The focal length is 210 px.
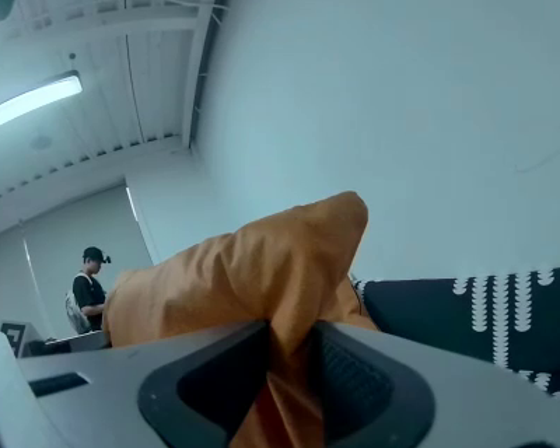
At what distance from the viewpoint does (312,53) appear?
75.8 cm

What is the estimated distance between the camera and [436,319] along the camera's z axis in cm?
60.5

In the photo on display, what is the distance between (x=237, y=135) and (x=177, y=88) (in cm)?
113.7

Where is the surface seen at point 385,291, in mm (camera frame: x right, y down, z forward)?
(458, 300, 836)

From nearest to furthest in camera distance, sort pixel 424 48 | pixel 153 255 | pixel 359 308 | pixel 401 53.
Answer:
pixel 424 48 < pixel 401 53 < pixel 359 308 < pixel 153 255

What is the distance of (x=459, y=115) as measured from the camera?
430 millimetres

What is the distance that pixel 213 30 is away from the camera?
1337mm

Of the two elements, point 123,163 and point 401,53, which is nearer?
point 401,53

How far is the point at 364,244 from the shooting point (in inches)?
36.69

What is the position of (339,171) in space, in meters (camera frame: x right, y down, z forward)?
(0.268, -0.238, 0.913)

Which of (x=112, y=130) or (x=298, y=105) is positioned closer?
(x=298, y=105)

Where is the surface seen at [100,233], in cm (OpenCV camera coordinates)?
(-244.0, 13.5, 241.1)

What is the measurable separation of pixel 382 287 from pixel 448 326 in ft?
1.086

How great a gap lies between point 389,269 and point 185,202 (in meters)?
2.667

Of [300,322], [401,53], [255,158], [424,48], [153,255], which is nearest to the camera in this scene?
[300,322]

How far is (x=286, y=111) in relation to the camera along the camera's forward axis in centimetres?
105.5

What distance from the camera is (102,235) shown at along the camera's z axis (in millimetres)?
2423

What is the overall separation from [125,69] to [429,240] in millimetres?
2522

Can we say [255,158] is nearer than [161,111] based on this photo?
Yes

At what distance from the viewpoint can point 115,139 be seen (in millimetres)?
2220

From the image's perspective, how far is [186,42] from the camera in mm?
1456

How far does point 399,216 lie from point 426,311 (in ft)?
1.228

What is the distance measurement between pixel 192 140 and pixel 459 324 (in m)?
3.294
